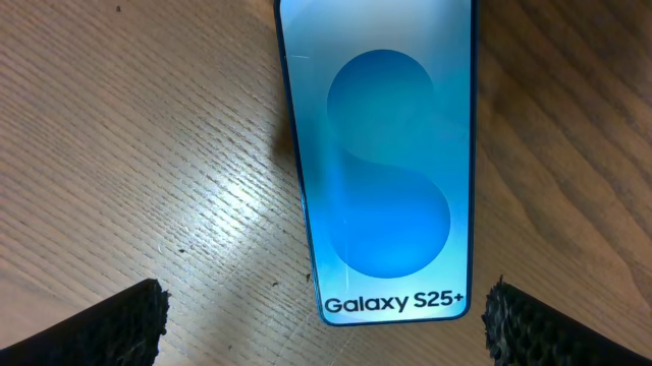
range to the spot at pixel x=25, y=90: 14.5 cm
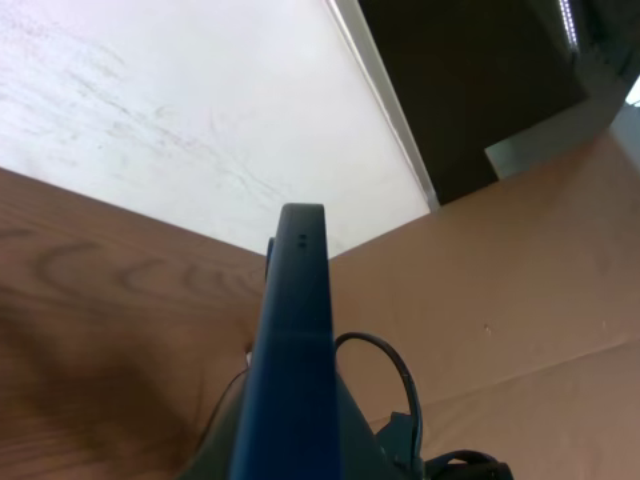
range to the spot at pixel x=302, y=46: 42.5 cm
